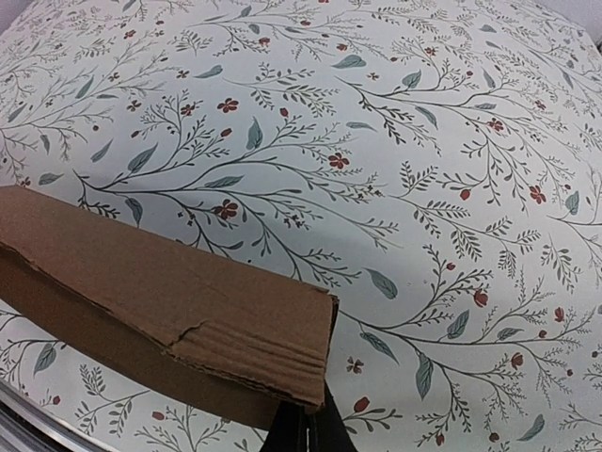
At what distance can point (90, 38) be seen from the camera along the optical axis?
0.994 ft

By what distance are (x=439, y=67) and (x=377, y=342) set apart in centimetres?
26.6

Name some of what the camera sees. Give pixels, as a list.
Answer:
- box (160, 282)

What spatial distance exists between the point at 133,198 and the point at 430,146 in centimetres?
23.7

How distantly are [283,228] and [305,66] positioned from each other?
159 mm

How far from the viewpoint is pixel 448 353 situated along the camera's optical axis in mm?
184

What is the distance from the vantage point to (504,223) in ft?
0.714

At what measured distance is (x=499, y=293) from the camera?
0.649 feet

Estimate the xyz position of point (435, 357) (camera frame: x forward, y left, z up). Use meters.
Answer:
(0.183, -0.086, -0.086)

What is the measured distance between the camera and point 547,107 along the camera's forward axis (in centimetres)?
27.0

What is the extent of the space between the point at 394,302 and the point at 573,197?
0.707 ft

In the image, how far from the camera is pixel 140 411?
16.6 cm

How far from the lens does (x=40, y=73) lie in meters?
0.284

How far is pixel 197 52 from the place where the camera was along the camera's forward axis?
28.0 centimetres

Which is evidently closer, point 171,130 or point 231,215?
point 231,215

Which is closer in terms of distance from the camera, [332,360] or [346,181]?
[332,360]

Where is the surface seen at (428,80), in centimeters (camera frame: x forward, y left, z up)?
(27.0, -12.1, 13.7)

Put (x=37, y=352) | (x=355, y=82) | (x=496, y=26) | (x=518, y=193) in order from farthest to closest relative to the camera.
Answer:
(x=496, y=26) > (x=355, y=82) > (x=518, y=193) > (x=37, y=352)
